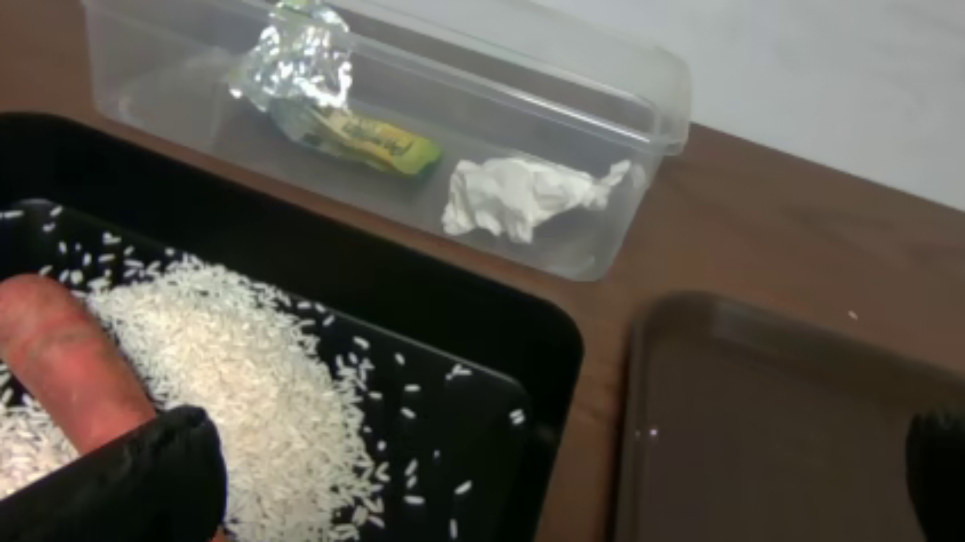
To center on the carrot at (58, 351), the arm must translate left.
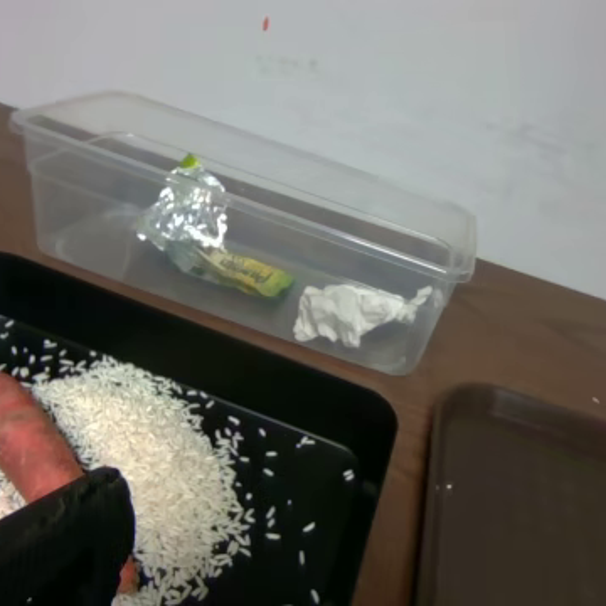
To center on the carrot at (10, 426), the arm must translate left.
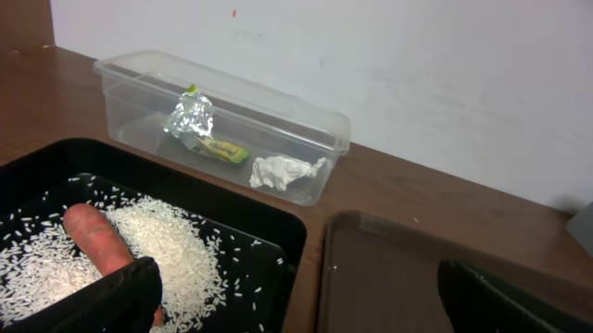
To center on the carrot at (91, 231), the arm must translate left.
